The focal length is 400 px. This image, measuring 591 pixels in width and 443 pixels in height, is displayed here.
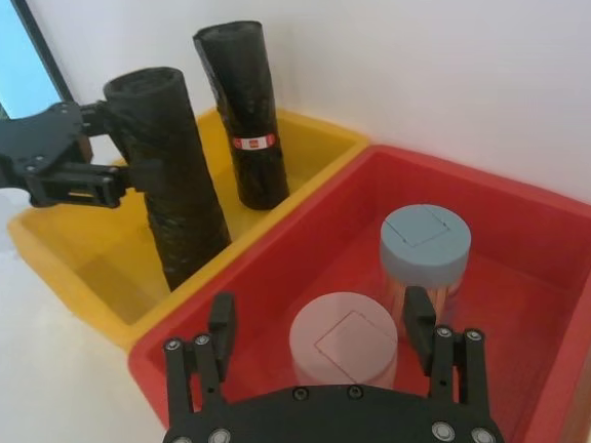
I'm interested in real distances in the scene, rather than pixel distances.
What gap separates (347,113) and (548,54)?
0.157 meters

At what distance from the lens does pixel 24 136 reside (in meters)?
0.235

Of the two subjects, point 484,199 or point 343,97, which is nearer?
point 484,199

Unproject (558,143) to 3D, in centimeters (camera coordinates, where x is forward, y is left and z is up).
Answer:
(24.3, -16.3, 4.9)

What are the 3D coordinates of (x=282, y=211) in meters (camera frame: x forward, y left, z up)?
(0.272, 0.009, 0.007)

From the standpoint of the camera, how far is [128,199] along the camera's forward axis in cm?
36.0

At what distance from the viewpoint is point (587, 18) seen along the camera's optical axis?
0.199 m

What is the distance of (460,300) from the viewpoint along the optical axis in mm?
274

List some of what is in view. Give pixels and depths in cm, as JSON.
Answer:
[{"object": "pink-lidded jar", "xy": [345, 339], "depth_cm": 17.9}, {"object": "red bin", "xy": [548, 275], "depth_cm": 26.9}]

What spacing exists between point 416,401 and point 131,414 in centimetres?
21.2

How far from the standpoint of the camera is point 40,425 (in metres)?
0.258

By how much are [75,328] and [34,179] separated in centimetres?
14.0

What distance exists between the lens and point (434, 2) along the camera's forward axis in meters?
0.246

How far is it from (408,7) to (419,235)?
0.500 ft

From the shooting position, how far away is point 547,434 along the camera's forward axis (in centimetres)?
15.3

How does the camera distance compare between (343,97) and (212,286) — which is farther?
(343,97)

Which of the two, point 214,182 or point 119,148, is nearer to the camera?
point 119,148

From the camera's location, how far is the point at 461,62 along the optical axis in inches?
10.06
